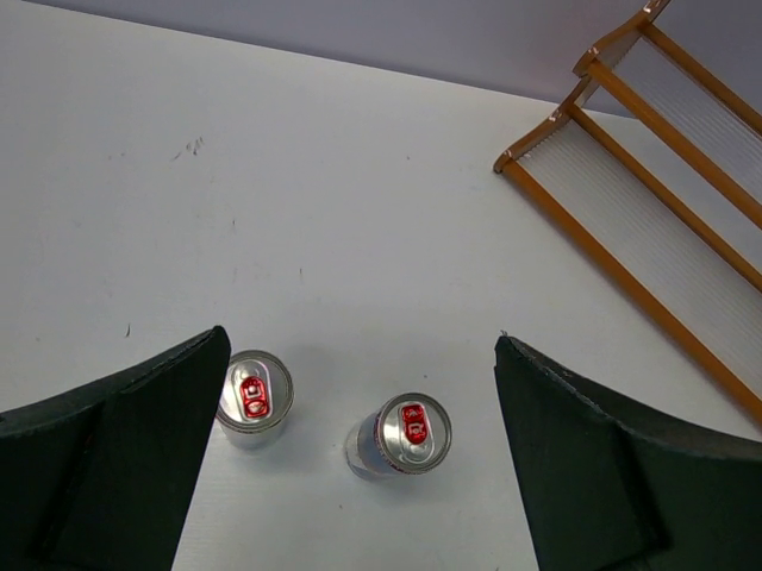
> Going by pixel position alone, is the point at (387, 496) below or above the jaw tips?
below
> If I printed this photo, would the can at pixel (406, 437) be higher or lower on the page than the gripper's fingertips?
lower
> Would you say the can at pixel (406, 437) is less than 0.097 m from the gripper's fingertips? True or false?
false
